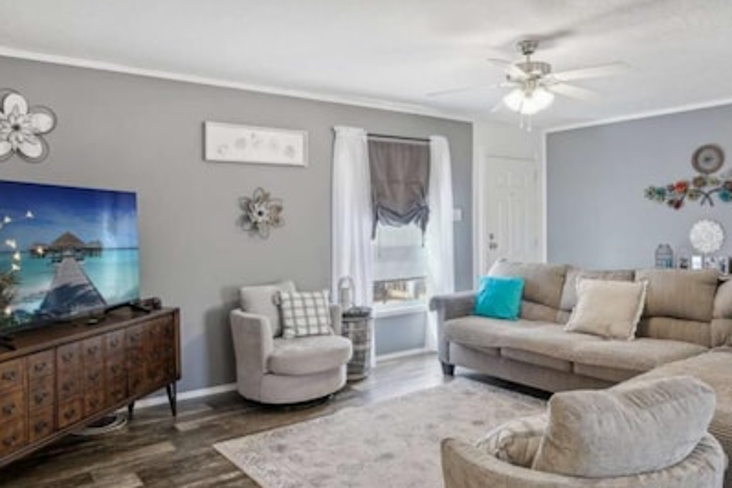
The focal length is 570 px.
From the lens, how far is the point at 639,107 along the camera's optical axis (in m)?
5.58

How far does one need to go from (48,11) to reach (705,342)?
453 cm

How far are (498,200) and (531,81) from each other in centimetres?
309

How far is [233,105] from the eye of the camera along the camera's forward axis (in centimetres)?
468

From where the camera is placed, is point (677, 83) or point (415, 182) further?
point (415, 182)

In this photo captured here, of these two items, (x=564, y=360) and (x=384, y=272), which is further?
(x=384, y=272)

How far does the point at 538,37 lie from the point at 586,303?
6.70 ft

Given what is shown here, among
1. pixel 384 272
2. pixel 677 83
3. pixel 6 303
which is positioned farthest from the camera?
pixel 384 272

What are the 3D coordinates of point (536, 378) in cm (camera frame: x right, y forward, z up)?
(130, 426, -102)

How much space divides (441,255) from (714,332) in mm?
2697

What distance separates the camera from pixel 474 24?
323 centimetres

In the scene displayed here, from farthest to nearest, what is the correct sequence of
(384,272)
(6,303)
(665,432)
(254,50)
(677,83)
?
(384,272) → (677,83) → (254,50) → (6,303) → (665,432)

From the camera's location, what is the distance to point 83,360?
3296mm

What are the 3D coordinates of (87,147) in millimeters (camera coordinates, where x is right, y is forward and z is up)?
(-1954, 4063, 684)

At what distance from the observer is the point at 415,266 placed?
19.2 feet

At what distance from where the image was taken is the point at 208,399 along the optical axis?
14.7 feet

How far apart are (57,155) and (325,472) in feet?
9.11

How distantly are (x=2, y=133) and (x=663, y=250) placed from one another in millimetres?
5797

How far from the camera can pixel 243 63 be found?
4.09 m

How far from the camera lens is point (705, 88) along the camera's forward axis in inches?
190

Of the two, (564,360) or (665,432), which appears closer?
(665,432)

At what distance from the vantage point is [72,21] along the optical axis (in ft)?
10.7

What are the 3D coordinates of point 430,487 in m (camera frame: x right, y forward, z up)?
(0.34, 2.92, -1.24)
